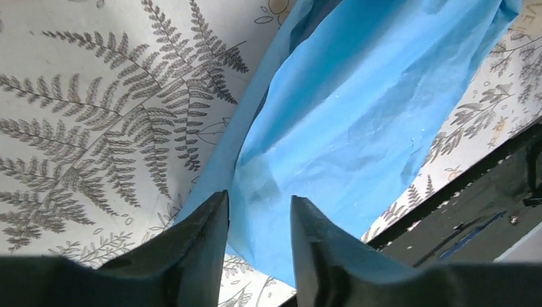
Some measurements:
measured distance pixel (x=305, y=229) to pixel (x=440, y=93) (cm)	12.9
foreground pick, pixel (x=440, y=93) vs pixel (x=540, y=72)	pixel (x=440, y=93)
distance from camera to pixel (x=443, y=92) (cm)	18.9
distance camera to pixel (x=165, y=103) (cm)	18.2
closest to lens, pixel (x=305, y=229) or pixel (x=32, y=212)	pixel (x=305, y=229)
